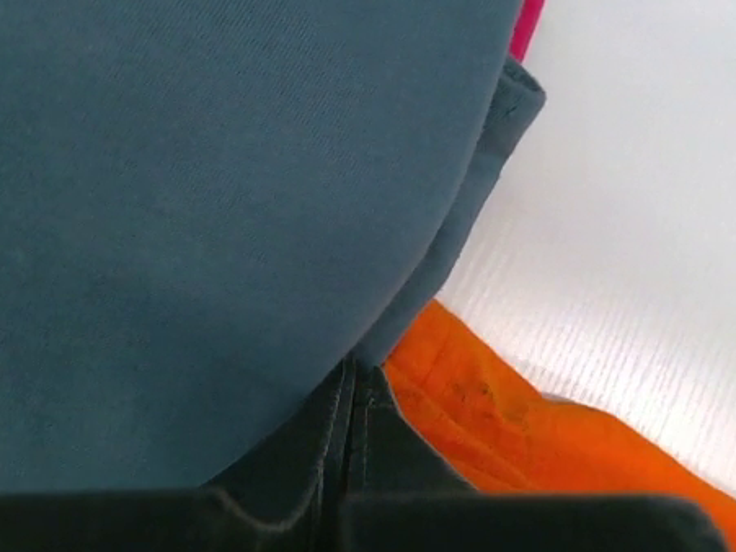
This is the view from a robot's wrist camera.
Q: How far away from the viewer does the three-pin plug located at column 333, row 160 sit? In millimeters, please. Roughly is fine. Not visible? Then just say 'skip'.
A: skip
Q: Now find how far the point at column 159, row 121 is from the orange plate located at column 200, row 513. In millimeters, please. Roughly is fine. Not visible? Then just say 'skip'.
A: skip
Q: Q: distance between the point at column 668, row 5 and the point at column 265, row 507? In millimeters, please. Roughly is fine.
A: 244 mm.
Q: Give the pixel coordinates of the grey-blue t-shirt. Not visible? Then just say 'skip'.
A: column 159, row 146
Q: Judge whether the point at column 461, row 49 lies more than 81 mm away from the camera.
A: Yes.
